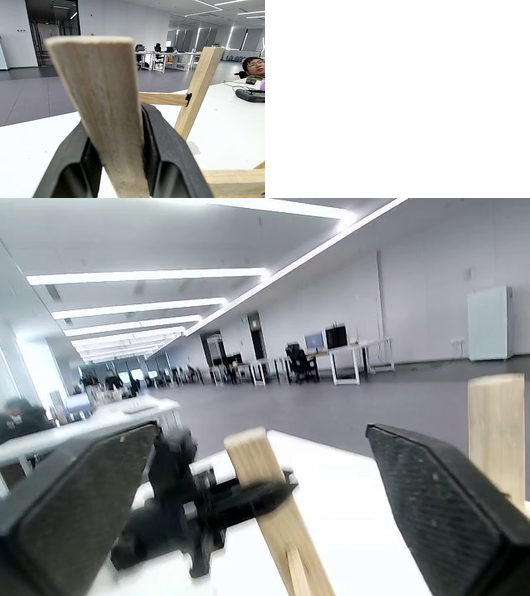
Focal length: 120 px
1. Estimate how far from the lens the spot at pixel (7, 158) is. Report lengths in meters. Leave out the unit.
0.247
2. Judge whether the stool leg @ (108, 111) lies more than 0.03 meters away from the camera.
Yep.
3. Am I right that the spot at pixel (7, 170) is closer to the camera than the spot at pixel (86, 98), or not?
Nope.
